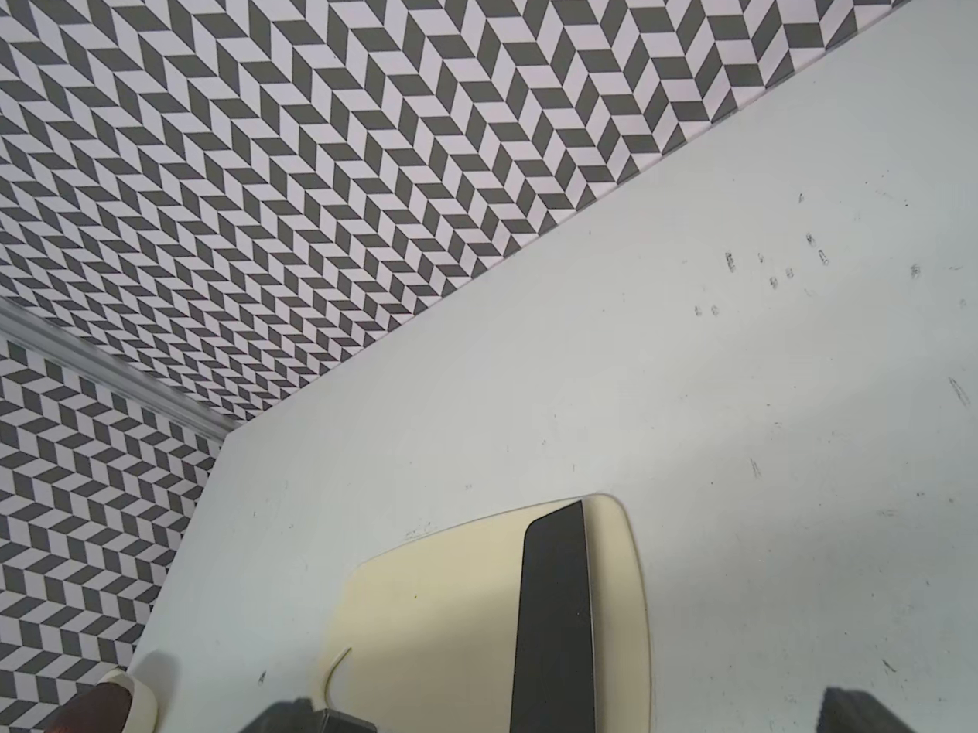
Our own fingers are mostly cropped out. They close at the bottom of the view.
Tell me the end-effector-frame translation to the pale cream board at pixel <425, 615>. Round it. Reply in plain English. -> Using the gripper's own axes, the move from the fingertips to the pale cream board at pixel <425, 615> is 6 centimetres to the left, 19 centimetres down and 20 centimetres forward.
